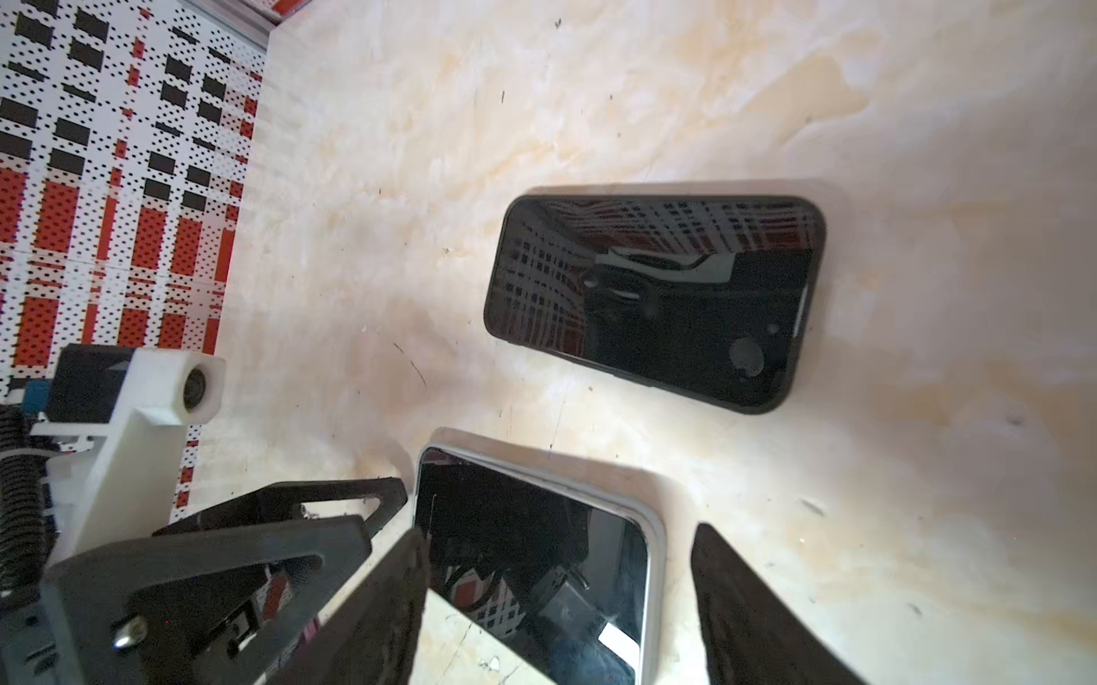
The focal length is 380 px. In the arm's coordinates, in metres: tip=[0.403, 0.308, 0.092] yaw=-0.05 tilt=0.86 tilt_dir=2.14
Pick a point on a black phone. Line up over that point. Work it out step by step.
Black phone: pixel (660, 289)
Where the gripper would land: (657, 497)
Gap right in the image ≈ 0.010 m
Gap up in the image ≈ 0.079 m
Image right, in the arm's axes = (cos(yaw), sin(yaw)) = (cos(-0.05), sin(-0.05)) = (0.999, -0.050)
Image up, in the arm's axes = (-sin(yaw), cos(yaw)) = (0.050, 0.999)
Move = gap right × image right + gap up × image up = 0.010 × (0.999, -0.050) + 0.079 × (0.050, 0.999) = (0.014, 0.078) m
Target = tip + move = (0.403, 0.308) + (0.014, 0.078) = (0.417, 0.386) m
Distance to move = √(0.014² + 0.078²) = 0.079 m
Lined up to begin with (within 0.02 m)? 0.079 ≥ 0.02, so no
